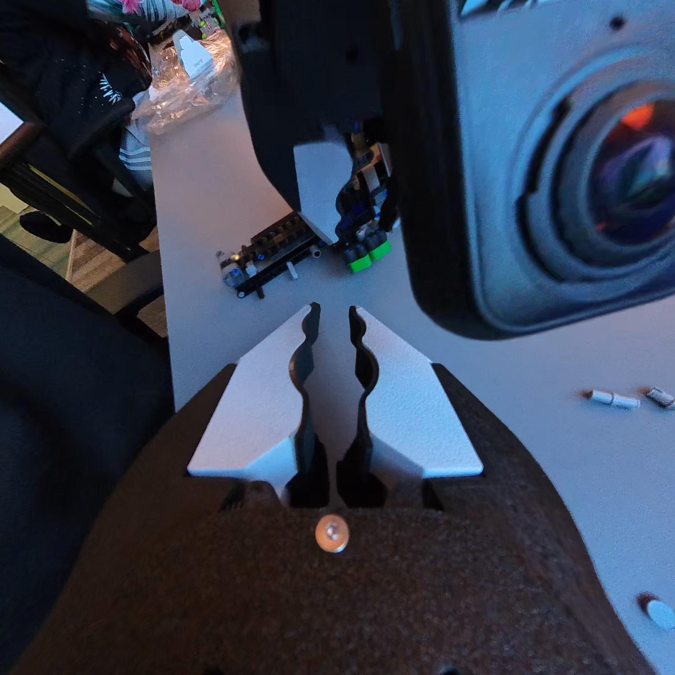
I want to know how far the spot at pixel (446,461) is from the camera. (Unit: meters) Its depth is about 0.07m.
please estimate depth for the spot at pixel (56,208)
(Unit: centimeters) The camera is 55cm from the spot at pixel (56,208).
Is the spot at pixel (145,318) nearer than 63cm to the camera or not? No.
